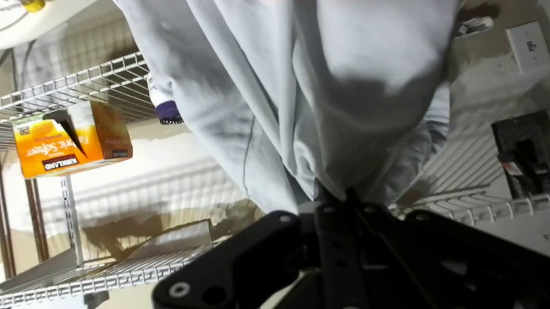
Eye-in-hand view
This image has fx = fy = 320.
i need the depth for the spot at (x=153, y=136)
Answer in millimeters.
858 mm
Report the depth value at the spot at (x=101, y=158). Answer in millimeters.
650 mm
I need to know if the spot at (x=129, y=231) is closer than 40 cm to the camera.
no
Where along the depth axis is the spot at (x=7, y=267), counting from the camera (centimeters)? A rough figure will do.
92 cm
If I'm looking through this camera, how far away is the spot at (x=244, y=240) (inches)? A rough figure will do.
4 in
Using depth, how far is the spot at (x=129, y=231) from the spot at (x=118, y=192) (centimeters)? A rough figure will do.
12 cm
